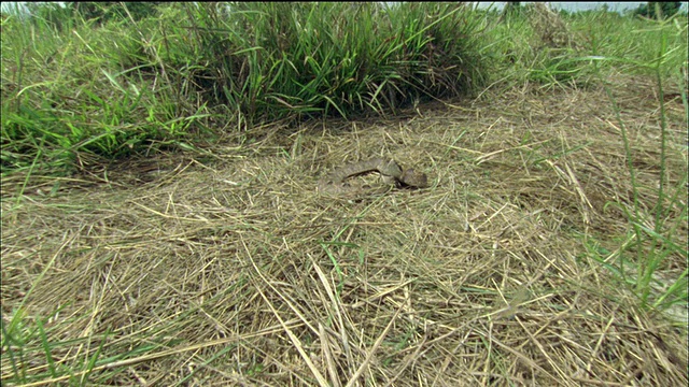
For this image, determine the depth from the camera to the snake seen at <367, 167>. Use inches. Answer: roughly 39.8 in
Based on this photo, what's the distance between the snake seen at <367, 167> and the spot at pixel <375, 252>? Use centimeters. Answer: roughly 27.6 cm
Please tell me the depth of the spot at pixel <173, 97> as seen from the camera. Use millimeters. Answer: roughly 1110 mm
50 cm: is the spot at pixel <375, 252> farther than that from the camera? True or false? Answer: true
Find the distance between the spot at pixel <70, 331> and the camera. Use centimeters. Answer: roughly 68.0 cm
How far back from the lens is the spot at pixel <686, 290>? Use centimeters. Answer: roughly 70.7 cm
